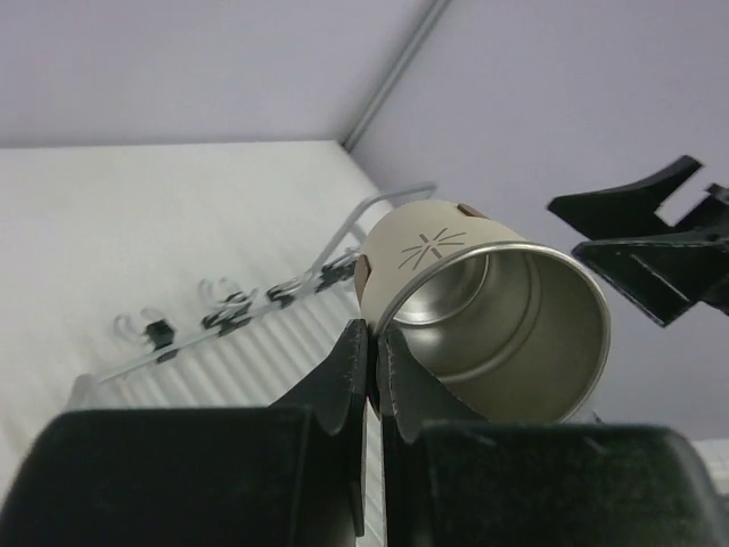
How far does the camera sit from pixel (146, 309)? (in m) about 0.507 meters
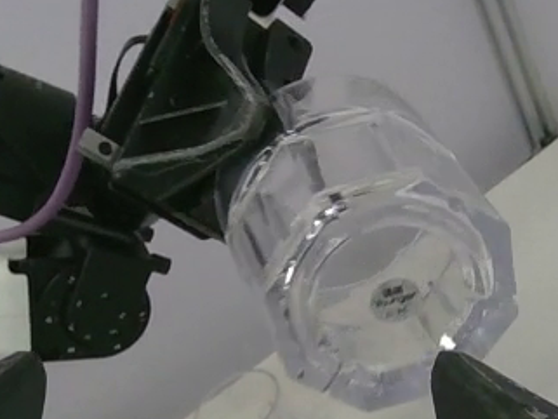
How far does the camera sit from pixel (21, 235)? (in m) about 0.330 meters
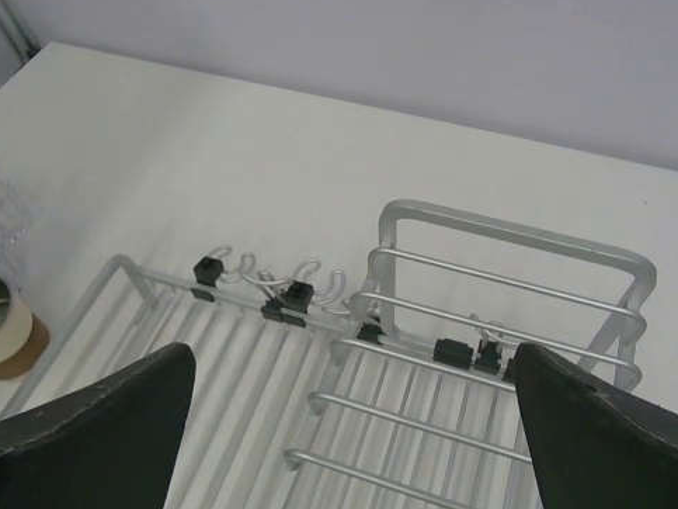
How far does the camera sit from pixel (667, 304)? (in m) about 0.526 meters
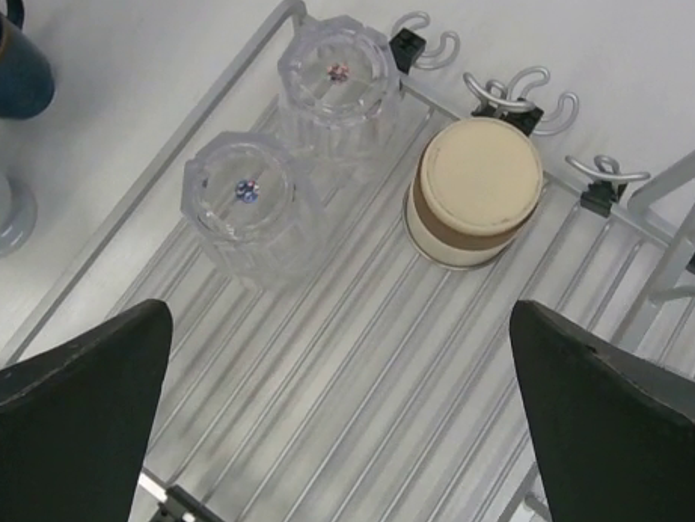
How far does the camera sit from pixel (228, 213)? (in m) about 0.308 meters
